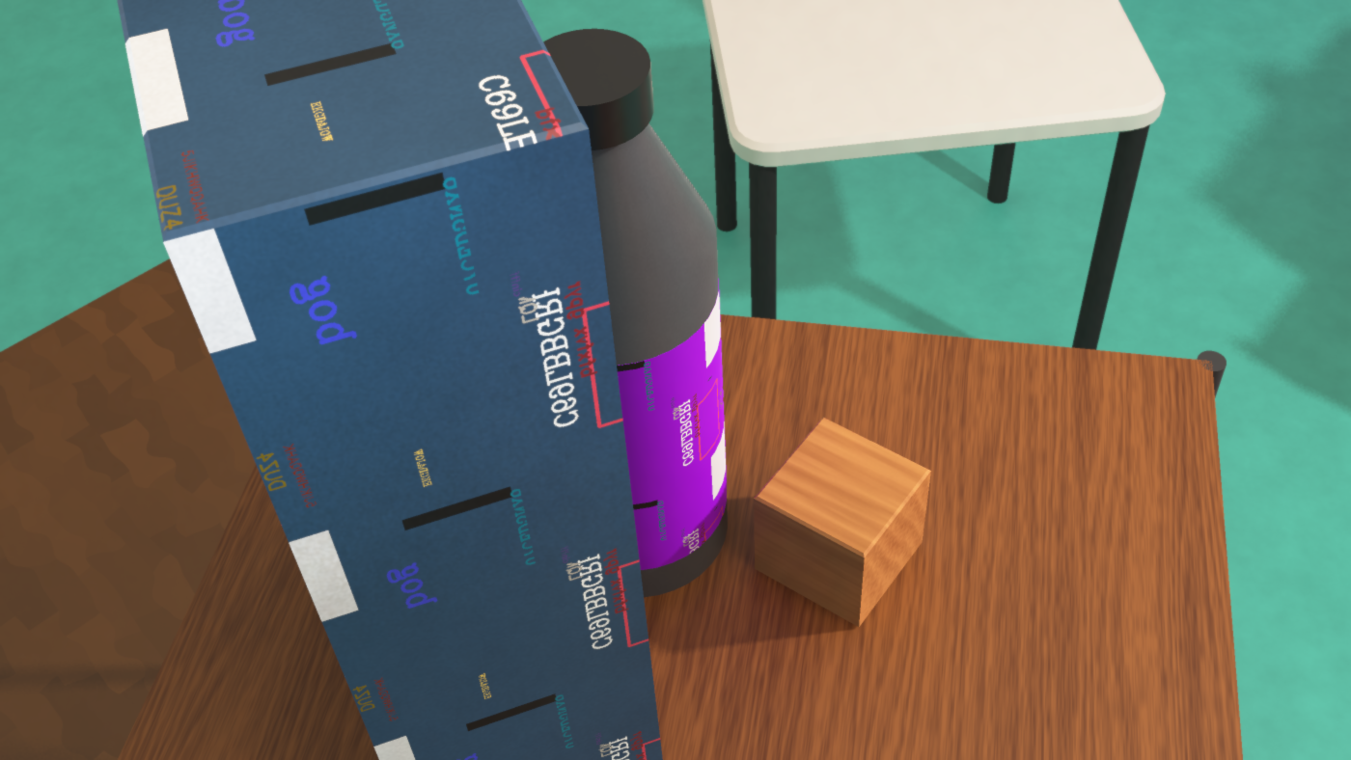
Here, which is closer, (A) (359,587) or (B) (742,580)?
(A) (359,587)

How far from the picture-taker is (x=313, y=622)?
46.1 cm

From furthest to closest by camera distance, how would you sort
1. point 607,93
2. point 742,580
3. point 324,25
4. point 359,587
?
1. point 742,580
2. point 607,93
3. point 359,587
4. point 324,25

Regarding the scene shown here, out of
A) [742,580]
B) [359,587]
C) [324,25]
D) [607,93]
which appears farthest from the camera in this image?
[742,580]

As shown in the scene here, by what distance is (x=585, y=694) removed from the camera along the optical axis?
29.3 centimetres

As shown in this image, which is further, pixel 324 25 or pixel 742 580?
pixel 742 580

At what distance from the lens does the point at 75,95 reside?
7.656 feet

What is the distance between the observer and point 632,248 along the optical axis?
362 mm

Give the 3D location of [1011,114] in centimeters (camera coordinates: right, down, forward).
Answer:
(33.3, -26.3, 146.5)

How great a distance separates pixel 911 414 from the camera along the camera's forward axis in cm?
50.5

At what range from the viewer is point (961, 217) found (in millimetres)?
2045

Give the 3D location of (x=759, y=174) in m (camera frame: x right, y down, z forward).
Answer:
(0.084, -0.206, 1.481)

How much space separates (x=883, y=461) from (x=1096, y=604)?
0.08m

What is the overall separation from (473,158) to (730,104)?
1.33 m

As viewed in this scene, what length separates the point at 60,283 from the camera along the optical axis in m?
2.05

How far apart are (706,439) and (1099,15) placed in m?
1.29

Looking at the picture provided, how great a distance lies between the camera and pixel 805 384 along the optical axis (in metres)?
0.52

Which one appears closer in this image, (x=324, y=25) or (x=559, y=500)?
(x=324, y=25)

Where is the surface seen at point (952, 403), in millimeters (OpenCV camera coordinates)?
(95, 8, 507)

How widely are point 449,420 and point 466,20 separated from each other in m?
0.06

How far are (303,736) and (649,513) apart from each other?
121 millimetres

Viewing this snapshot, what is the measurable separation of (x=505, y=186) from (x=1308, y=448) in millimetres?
1735

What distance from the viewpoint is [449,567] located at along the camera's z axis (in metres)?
0.25
